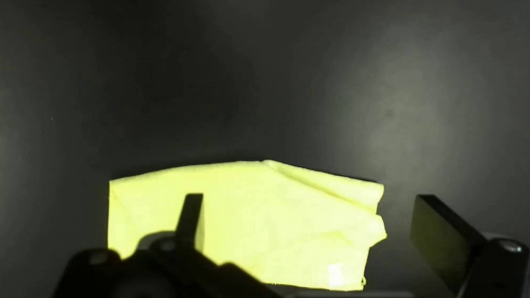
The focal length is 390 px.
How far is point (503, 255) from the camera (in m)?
0.11
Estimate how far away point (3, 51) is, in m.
0.46
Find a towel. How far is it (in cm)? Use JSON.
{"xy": [294, 226], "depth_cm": 53.9}
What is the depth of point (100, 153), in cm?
49.5
